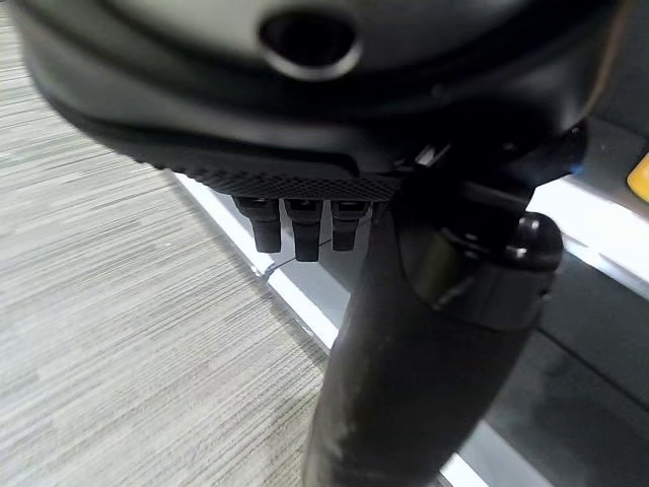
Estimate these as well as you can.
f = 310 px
Euclidean distance the surface at (136,375) to the surface at (379,380) (mm): 707
estimated depth of the surface at (105,441) (mm): 537
depth gap the surface at (136,375) vs the surface at (508,190) (mm): 548
depth at the surface at (379,380) (mm): 65
the surface at (451,241) observed depth (mm): 54
less depth (the surface at (86,294) vs the surface at (139,393)): surface at (139,393)
